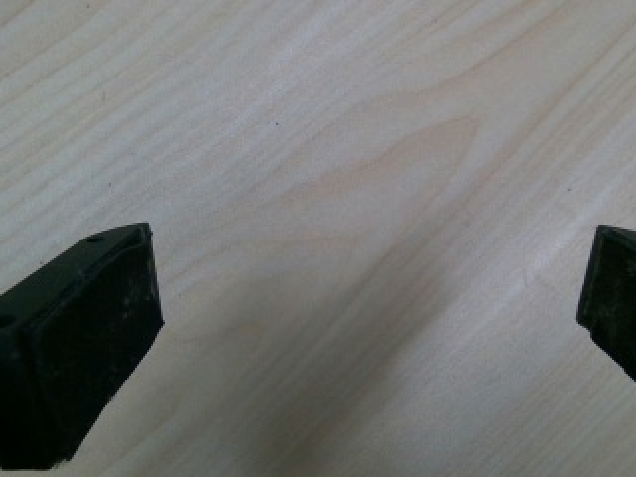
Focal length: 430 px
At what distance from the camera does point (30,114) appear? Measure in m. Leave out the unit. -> 0.132
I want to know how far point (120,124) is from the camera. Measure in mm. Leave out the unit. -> 133
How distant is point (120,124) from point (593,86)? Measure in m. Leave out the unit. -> 0.154
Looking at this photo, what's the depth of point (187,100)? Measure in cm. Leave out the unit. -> 13.4
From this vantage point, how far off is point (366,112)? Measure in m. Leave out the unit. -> 0.136
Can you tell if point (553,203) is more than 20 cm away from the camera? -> no
